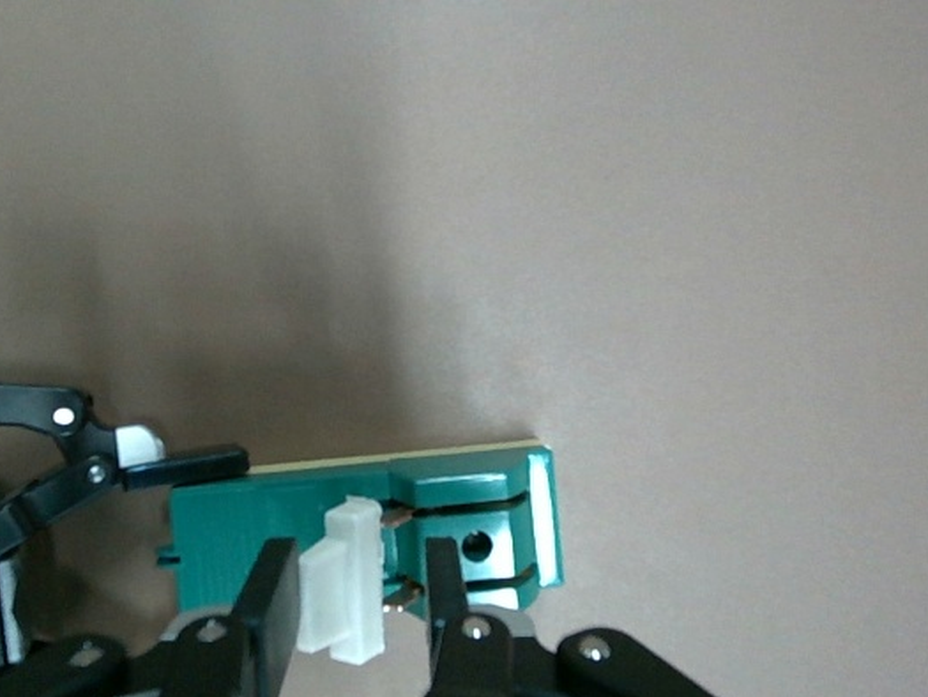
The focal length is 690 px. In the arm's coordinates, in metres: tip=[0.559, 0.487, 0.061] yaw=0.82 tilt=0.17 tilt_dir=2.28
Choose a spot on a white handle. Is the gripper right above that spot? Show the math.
White handle: at (338, 595)
Where the gripper would land: (359, 585)
Error right in the picture ≈ -0.005 m
Error up in the picture ≈ -0.002 m
Picture right, in the arm's axes = (cos(yaw), sin(yaw)) = (cos(0.82), sin(0.82)) = (0.682, 0.731)
Picture up, in the arm's axes = (-sin(yaw), cos(yaw)) = (-0.731, 0.682)
Move = error right × picture right + error up × picture up = -0.005 × (0.682, 0.731) + (-0.002) × (-0.731, 0.682) = (-0.002, -0.005) m
New position = tip + move = (0.559, 0.487) + (-0.002, -0.005) = (0.557, 0.482) m
Distance to move = √((-0.002)² + (-0.005)²) = 0.005 m
Lined up (within 0.02 m)? 0.005 < 0.02, so yes
